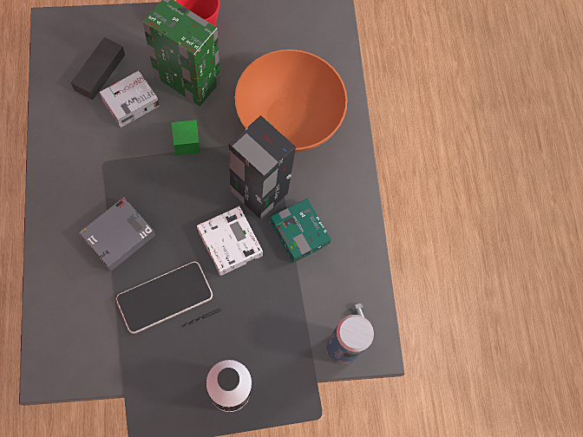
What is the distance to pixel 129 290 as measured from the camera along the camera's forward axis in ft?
3.82

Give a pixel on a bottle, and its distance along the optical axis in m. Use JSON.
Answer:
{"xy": [229, 385], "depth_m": 0.986}

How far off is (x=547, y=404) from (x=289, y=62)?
1.10m

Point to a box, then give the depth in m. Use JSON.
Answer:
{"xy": [183, 50], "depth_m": 1.139}

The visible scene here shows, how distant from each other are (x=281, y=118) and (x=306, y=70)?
0.09 metres

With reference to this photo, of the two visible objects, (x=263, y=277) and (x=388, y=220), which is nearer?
(x=263, y=277)

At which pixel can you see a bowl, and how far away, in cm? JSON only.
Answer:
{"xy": [293, 96], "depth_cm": 130.0}

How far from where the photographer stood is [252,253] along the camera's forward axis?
1177mm

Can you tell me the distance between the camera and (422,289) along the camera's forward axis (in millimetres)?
1888

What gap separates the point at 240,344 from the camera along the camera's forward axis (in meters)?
1.16

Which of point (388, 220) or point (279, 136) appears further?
point (388, 220)

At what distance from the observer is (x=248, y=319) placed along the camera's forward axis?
1.17 metres

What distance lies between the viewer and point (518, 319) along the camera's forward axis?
1879mm

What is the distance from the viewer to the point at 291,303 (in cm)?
118.3

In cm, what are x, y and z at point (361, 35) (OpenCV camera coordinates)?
(20.1, -52.5, 212.3)

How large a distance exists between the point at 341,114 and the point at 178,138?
276mm

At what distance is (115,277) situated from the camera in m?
1.18

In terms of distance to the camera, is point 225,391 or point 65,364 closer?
point 225,391

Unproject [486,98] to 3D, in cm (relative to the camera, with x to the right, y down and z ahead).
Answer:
(54.6, -33.7, 208.2)

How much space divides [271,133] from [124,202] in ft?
0.94
